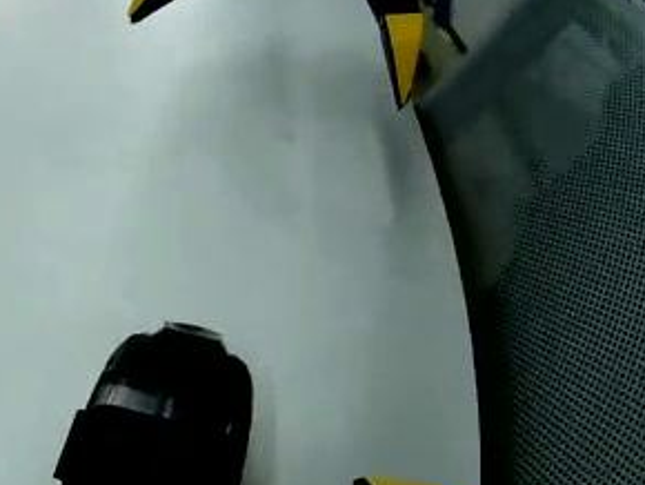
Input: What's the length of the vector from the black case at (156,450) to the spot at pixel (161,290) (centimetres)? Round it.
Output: 13 cm
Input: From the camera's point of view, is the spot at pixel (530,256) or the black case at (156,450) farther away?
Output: the spot at pixel (530,256)
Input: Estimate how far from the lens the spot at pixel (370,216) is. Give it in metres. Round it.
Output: 0.30 m
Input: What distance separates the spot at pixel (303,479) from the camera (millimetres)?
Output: 185 mm
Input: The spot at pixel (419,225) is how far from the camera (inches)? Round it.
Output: 12 in
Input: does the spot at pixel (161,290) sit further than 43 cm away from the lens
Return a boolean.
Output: false
